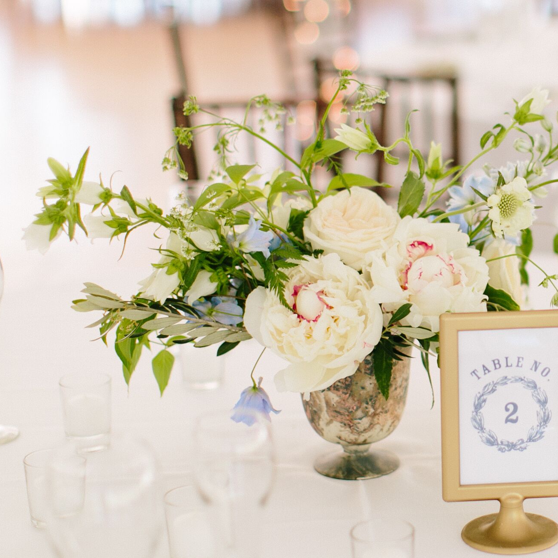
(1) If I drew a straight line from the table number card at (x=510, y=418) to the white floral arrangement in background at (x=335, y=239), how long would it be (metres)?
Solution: ~0.19 metres.
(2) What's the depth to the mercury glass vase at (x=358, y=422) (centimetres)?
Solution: ~147 centimetres.
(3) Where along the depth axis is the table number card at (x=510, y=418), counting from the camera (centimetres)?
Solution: ~136 centimetres.
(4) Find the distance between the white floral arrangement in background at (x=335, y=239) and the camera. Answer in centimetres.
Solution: ~137 centimetres.
